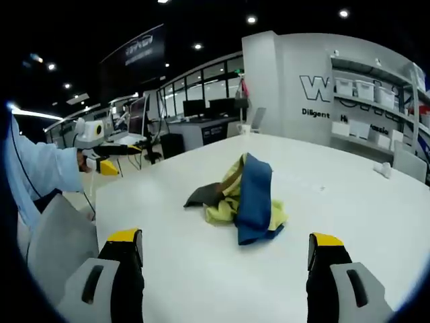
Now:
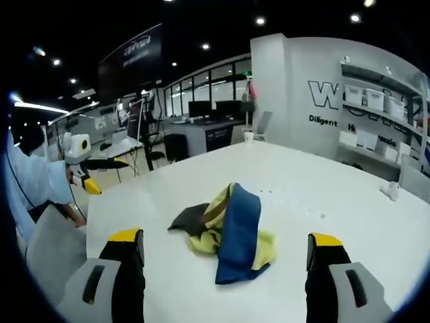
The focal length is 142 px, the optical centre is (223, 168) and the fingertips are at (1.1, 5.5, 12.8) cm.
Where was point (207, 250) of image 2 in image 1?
[225, 218]
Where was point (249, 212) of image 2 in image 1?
[262, 176]
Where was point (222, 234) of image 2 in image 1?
[238, 201]
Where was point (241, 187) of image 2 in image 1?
[252, 156]
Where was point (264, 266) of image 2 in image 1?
[279, 227]
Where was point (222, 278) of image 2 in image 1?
[244, 238]
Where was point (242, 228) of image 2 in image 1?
[257, 191]
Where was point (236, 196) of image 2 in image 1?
[249, 163]
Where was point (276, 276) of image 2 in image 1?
[291, 236]
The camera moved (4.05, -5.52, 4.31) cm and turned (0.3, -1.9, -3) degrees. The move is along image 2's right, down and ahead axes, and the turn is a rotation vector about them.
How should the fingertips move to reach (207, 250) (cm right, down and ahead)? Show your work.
Same point in image 1: (225, 218)
Lens distortion: too large to triangulate
Estimated depth: about 25.4 cm
Right of the camera: about -3.3 cm
Down from the camera: about 16.7 cm
From the fingertips = (right, down, depth) - fingertips = (-3.3, 16.7, 25.4) - (1.1, 5.5, 12.8) = (-4.4, 11.2, 12.6) cm
If I closed now, would that point be between the fingertips? no
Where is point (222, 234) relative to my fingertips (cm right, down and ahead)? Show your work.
Same point in image 1: (238, 201)
Lens distortion: too large to triangulate
Estimated depth: about 22.3 cm
Right of the camera: about -0.3 cm
Down from the camera: about 11.2 cm
From the fingertips = (right, down, depth) - fingertips = (-0.3, 11.2, 22.3) - (1.1, 5.5, 12.8) = (-1.4, 5.7, 9.5) cm
If I closed now, would that point be between the fingertips? no
